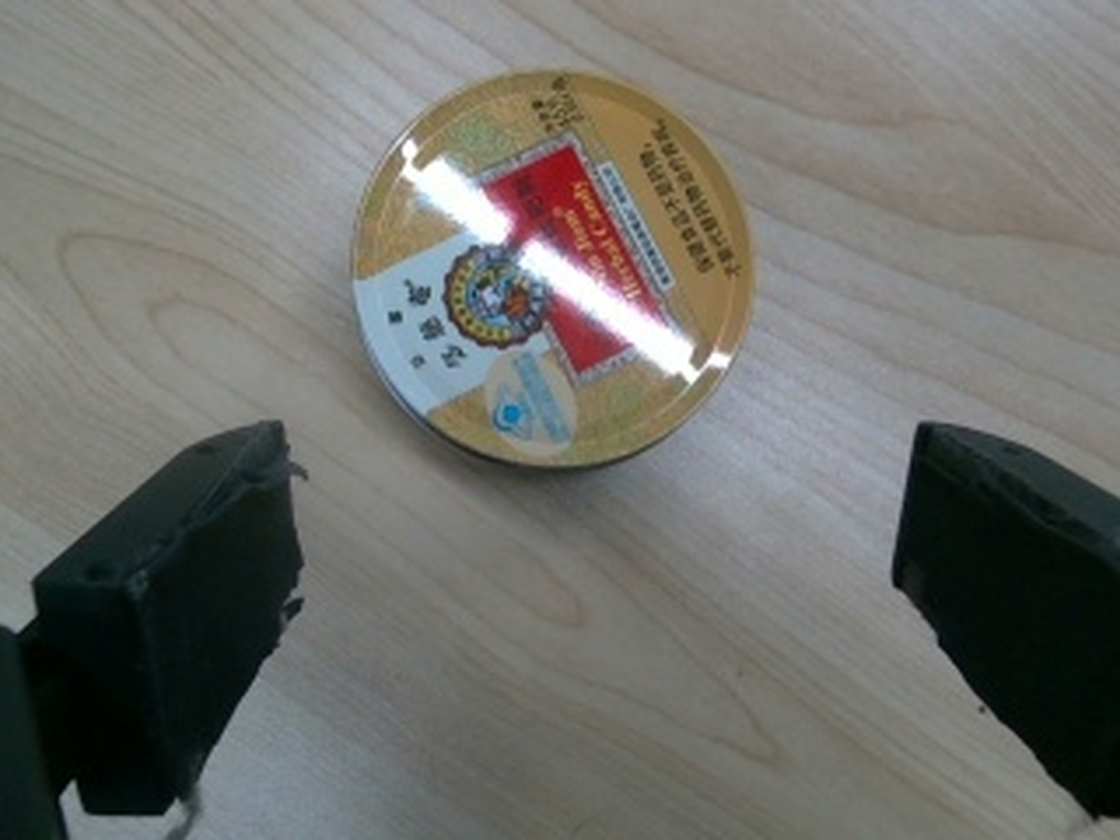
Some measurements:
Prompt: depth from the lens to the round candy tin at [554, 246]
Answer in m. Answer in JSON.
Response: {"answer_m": 0.129}

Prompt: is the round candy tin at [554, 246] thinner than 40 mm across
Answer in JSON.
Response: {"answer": false}

